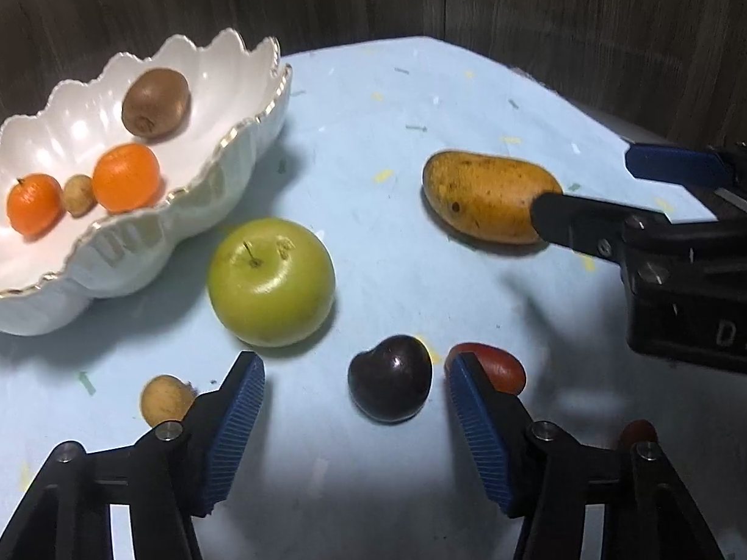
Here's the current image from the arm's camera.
Width of the smooth green apple at (x=270, y=272) please. Report lengths in inches.
Answer: about 1.8 in
Give the depth of the small tan fruit at (x=77, y=193) relative to the camera. Report lengths in inches.
Answer: about 7.5 in
How distant is the scalloped white bowl at (x=202, y=171) from the smooth green apple at (x=270, y=272) in inches?
Answer: about 1.8 in
